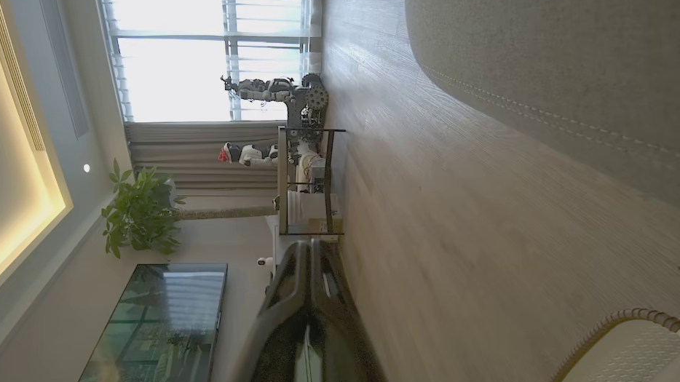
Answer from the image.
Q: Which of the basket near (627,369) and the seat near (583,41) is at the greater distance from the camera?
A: the basket
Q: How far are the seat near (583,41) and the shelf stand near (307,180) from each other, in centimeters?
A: about 287.0 centimeters
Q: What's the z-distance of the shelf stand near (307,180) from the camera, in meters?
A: about 3.078 meters
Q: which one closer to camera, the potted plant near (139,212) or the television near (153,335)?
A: the television
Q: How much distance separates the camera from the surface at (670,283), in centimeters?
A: about 46.6 centimeters
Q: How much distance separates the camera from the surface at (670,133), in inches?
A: about 7.9 inches
